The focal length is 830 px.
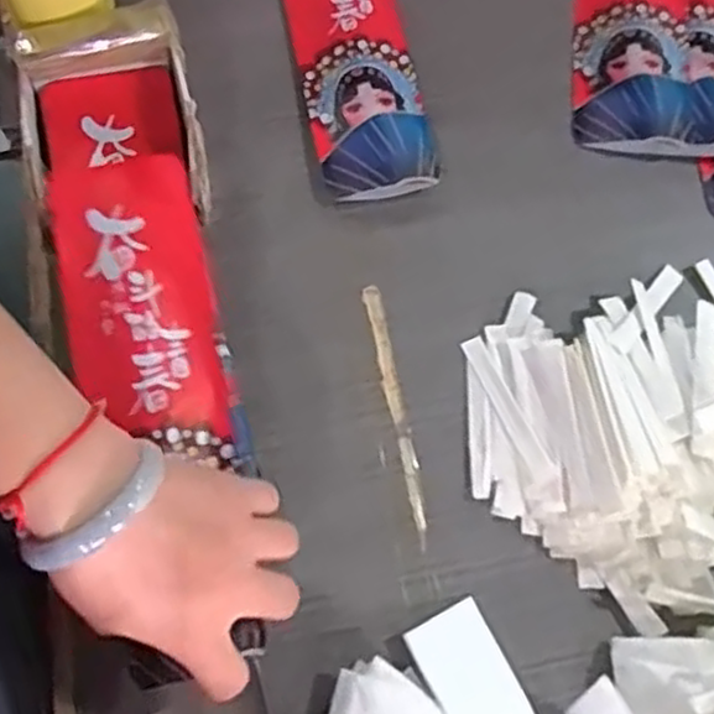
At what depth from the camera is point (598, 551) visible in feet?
1.600

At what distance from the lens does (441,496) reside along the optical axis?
49.9 cm

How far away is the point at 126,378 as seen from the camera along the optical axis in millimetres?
446

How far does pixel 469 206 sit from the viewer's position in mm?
552

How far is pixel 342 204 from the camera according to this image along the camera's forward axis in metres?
0.533

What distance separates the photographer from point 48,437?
342 mm

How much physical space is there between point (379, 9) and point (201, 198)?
20.0 centimetres

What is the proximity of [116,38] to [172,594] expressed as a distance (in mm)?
323

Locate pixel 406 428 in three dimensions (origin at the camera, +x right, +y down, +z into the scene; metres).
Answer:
(0.028, 0.039, 0.507)

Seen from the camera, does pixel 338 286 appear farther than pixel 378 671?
Yes

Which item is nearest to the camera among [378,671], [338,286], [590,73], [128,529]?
[128,529]

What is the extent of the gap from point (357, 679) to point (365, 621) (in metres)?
0.029

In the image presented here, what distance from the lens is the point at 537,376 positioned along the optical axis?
50.9 cm

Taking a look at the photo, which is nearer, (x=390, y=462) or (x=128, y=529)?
(x=128, y=529)

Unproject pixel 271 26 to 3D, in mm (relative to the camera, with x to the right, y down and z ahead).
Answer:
(-61, -236, 562)

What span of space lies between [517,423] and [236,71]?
11.73 inches

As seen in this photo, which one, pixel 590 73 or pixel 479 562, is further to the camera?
pixel 590 73

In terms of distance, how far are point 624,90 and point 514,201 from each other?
0.370ft

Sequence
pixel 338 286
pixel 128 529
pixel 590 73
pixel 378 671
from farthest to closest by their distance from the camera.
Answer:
pixel 590 73, pixel 338 286, pixel 378 671, pixel 128 529

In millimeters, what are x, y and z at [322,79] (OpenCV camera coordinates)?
(-24, -191, 550)

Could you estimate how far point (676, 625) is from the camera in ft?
1.595

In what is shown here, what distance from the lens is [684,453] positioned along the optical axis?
48.0 cm

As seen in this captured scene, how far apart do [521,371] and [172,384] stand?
206mm
